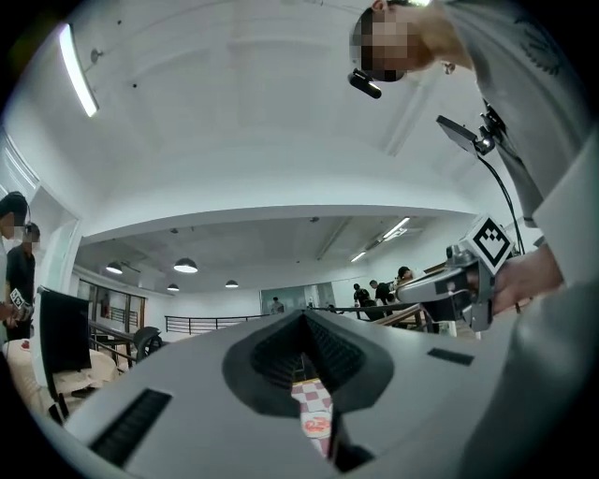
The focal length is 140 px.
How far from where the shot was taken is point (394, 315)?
1.039 m

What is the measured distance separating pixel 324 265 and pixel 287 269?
1644 mm

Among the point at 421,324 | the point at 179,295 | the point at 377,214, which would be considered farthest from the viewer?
the point at 179,295

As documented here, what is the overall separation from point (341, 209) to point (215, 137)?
226.2 cm

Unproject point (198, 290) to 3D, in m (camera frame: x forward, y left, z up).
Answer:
(4.827, 4.144, -2.020)

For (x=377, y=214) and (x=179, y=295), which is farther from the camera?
(x=179, y=295)

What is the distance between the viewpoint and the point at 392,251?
5273mm

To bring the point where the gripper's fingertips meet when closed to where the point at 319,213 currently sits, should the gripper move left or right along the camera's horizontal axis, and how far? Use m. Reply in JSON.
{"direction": "right", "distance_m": 0.193}

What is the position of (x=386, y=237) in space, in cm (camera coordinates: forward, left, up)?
(423.7, -279.3, 12.1)

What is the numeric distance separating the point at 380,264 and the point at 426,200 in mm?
4697

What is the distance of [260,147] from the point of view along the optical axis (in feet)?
5.693

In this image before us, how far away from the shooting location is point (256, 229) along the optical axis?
11.883ft

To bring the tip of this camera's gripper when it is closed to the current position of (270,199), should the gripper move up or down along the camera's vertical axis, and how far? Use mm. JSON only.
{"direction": "up", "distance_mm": 464}

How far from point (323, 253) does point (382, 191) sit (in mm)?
3909

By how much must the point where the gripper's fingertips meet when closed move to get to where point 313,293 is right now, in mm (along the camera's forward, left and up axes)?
(5866, -518, -2261)

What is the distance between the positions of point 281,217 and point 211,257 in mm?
4126

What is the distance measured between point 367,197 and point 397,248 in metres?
4.738

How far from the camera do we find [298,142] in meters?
1.872

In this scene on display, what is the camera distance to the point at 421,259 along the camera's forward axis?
403.2cm

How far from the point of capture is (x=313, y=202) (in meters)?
1.407

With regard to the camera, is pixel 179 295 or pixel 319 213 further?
pixel 179 295

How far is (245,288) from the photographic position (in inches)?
213.25

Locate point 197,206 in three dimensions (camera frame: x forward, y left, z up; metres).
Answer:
(1.238, 1.056, 0.355)

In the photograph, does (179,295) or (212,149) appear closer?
(212,149)

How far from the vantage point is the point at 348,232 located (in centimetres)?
463.9

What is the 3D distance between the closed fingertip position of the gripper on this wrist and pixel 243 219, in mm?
1450

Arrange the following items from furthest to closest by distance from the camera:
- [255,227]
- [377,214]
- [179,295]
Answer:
1. [179,295]
2. [255,227]
3. [377,214]
